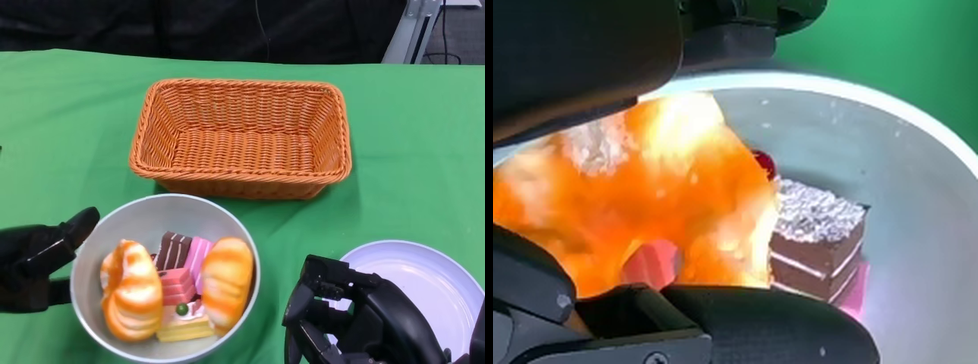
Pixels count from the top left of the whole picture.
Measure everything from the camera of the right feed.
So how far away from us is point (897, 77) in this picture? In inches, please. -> 11.0 inches.
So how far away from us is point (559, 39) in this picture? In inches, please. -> 3.3 inches.
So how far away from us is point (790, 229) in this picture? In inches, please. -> 10.0 inches.
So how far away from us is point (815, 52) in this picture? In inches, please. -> 10.5 inches.
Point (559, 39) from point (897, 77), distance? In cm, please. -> 21.3 centimetres.
